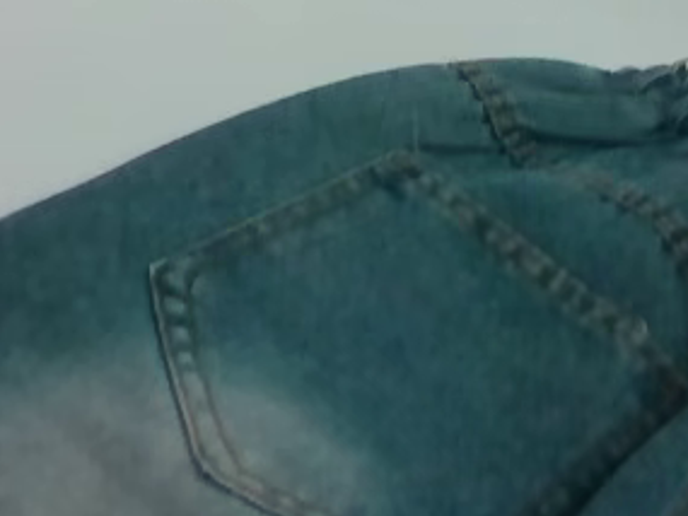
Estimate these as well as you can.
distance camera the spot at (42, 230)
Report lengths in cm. approx. 37.2 centimeters
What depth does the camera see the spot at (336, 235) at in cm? approx. 40.3 centimeters
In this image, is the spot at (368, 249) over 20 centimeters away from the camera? yes
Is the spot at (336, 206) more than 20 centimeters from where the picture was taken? yes
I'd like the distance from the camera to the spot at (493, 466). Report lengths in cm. approx. 35.9 centimeters
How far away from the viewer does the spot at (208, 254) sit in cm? approx. 38.3 centimeters
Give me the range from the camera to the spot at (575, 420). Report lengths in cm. approx. 37.6 centimeters
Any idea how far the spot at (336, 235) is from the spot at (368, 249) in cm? approx. 0.9 centimeters
